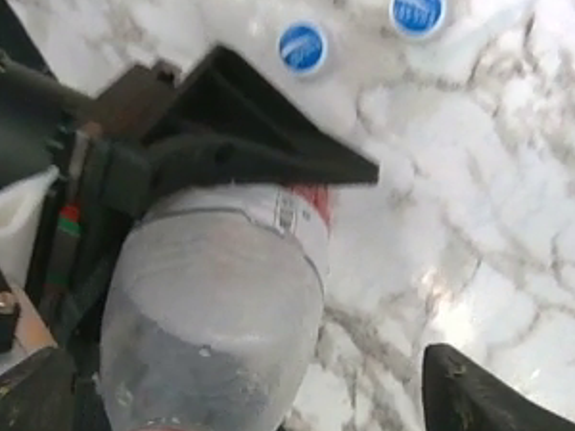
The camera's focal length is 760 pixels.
What's the range from the camera to point (503, 226)?
a. 2544 millimeters b. 741 millimeters c. 1373 millimeters d. 400 millimeters
d. 400 millimeters
What's the range from the camera to point (278, 361)?
a. 68 millimeters b. 211 millimeters c. 120 millimeters
b. 211 millimeters
What's the range from the camera to point (106, 129)?
a. 108 millimeters b. 312 millimeters c. 154 millimeters d. 219 millimeters
d. 219 millimeters
What's the range from the camera to point (378, 326)?
a. 172 millimeters b. 273 millimeters c. 109 millimeters d. 433 millimeters
d. 433 millimeters
